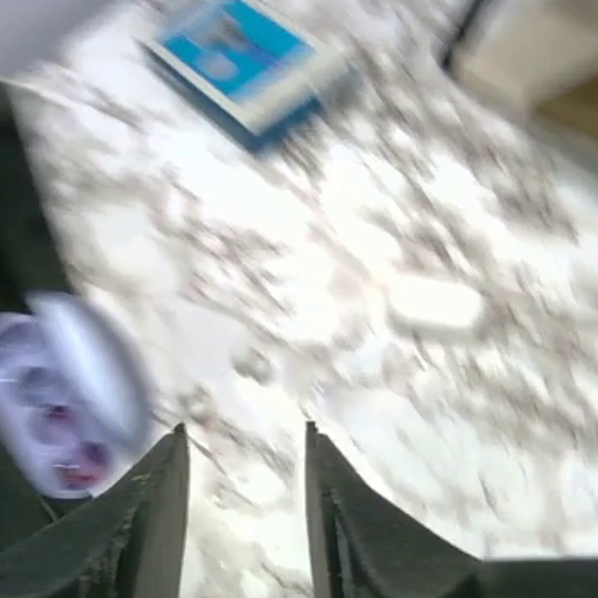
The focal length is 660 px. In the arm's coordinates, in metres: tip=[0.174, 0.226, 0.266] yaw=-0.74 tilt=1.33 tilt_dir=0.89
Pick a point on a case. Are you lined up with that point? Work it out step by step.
Case: pixel (53, 389)
Spot straight below the gripper: (368, 588)
Offset right in the image ≈ -0.067 m
Offset up in the image ≈ 0.032 m
Image right, in the arm's axes = (cos(yaw), sin(yaw)) = (cos(-0.74), sin(-0.74)) = (0.738, -0.674)
Image up, in the arm's axes = (-sin(yaw), cos(yaw)) = (0.674, 0.738)
Move = offset right * image right + offset up * image up = -0.067 * (0.738, -0.674) + 0.032 * (0.674, 0.738) = (-0.028, 0.069) m
Target = tip + move = (0.174, 0.226) + (-0.028, 0.069) = (0.146, 0.295) m
Distance to move = sqrt((-0.028)^2 + 0.069^2) = 0.074 m
Lined up (within 0.02 m)? 0.074 >= 0.02, so no
